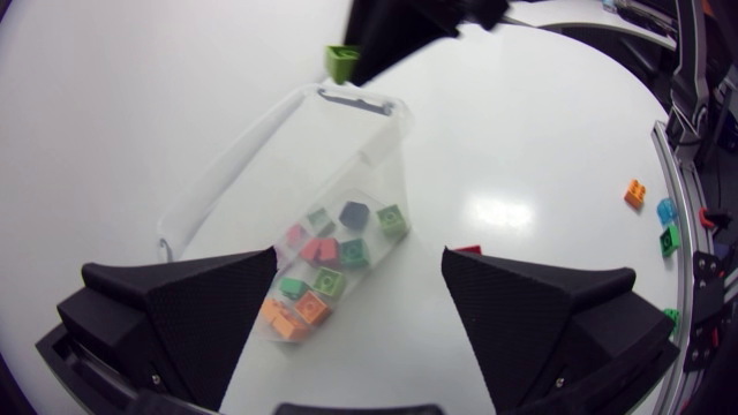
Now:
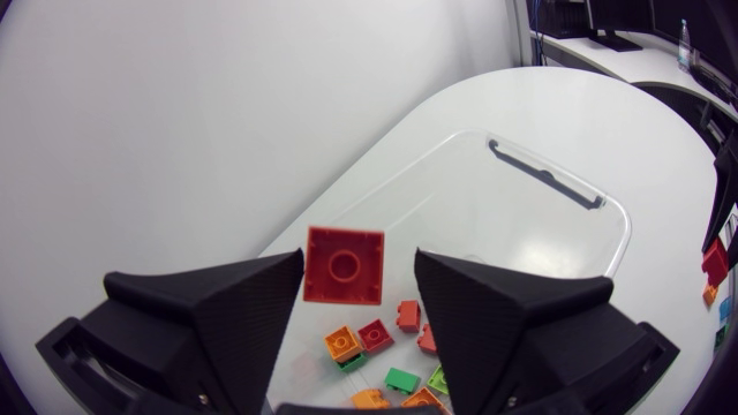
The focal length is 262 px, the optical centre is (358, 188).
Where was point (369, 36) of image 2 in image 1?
[268, 32]
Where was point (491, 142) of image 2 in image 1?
[320, 90]
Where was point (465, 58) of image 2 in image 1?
hidden
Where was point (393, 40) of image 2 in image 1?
[292, 31]
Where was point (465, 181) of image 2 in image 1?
[312, 123]
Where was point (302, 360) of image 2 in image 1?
hidden
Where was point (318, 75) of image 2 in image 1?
[227, 73]
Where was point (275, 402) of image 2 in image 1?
hidden
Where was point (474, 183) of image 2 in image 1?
[320, 124]
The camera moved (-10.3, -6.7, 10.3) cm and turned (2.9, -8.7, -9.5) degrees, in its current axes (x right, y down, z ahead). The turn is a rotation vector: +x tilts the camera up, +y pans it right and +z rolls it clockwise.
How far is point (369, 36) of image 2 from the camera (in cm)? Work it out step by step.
In image 1: (268, 32)
Lens distortion: too large to triangulate
Estimated depth ≈ 51.8 cm
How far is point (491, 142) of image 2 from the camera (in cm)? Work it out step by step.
In image 1: (320, 90)
Lens distortion: too large to triangulate
Estimated depth ≈ 21.7 cm
